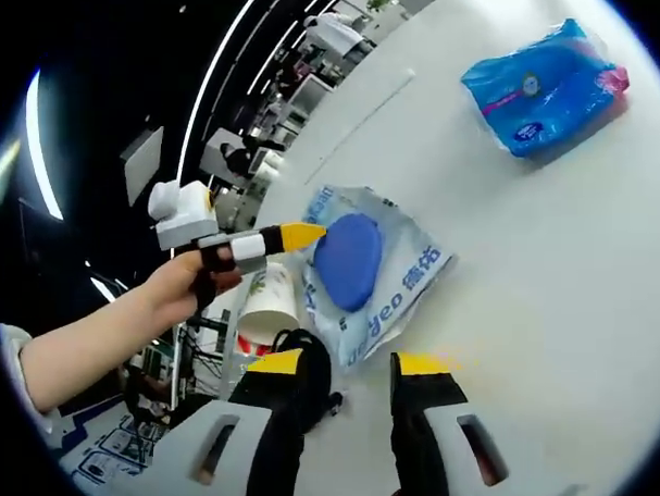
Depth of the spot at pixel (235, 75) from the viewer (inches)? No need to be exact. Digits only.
147
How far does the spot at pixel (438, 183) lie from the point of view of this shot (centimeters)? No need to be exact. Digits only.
15
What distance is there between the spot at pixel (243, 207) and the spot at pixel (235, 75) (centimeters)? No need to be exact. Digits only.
310
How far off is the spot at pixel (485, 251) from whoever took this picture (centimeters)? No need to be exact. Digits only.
10
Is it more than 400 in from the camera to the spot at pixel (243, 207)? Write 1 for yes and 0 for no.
0
